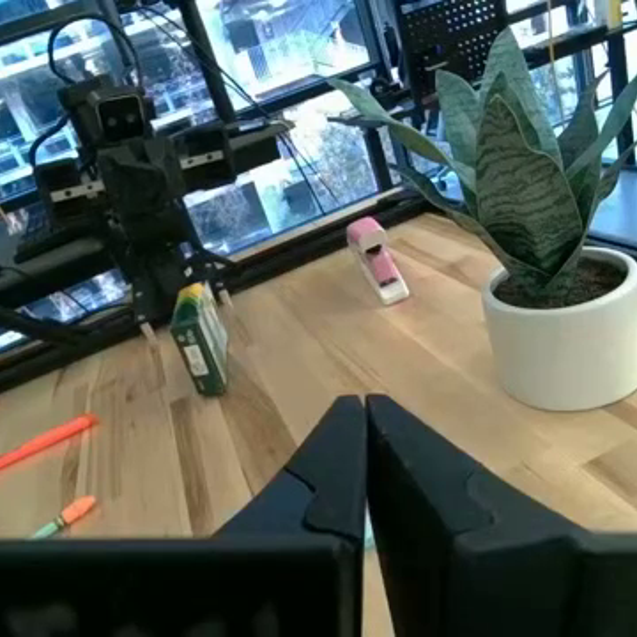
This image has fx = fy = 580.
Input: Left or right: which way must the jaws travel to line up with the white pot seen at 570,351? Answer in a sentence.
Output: The white pot seen at 570,351 lies to the gripper's right.
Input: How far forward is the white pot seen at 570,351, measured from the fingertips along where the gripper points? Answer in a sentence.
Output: Looking down the gripper's axis, the fingertips are behind the white pot seen at 570,351 by 8.6 in.
